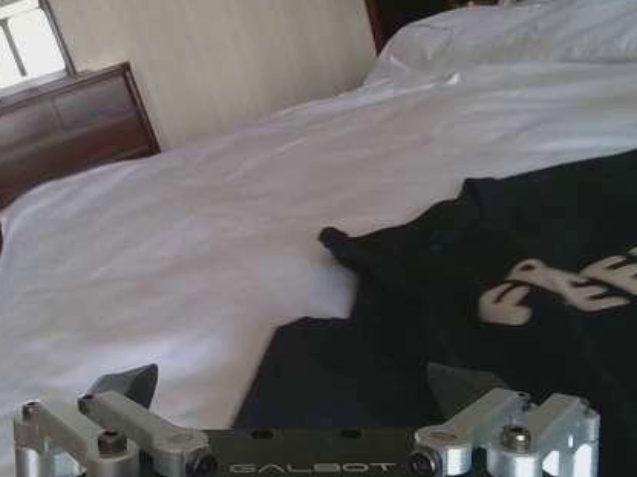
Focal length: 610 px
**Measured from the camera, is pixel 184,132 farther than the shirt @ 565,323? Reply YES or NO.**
YES

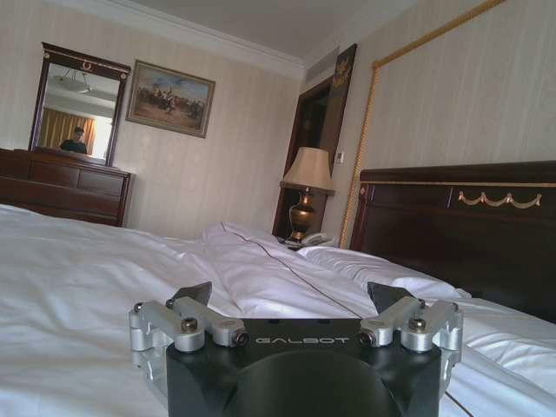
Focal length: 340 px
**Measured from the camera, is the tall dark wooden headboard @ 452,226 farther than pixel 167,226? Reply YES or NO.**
NO

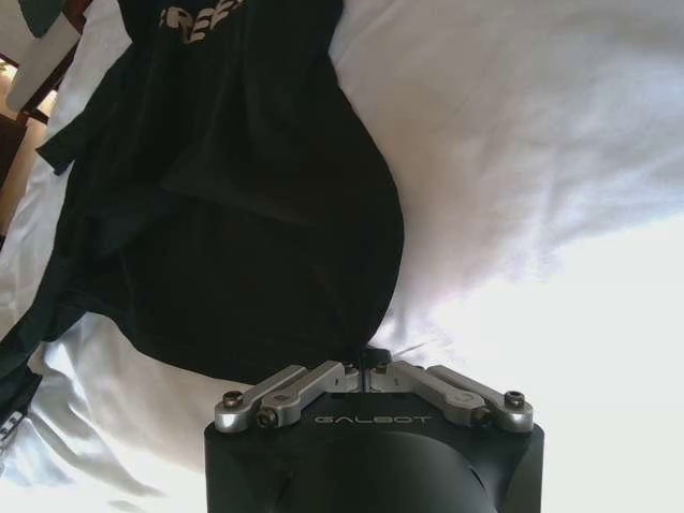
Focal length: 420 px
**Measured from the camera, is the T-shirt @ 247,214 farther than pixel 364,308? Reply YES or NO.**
YES

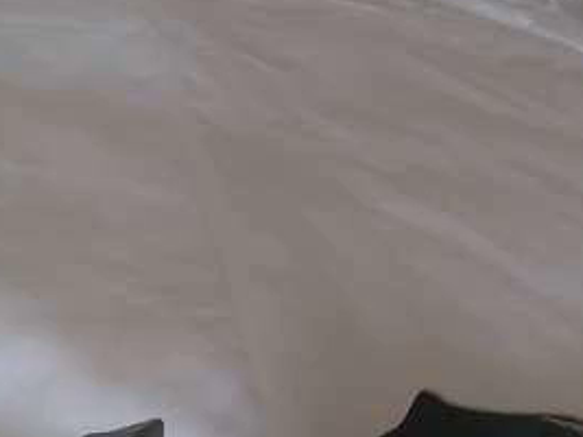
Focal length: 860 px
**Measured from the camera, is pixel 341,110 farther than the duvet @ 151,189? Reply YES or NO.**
YES

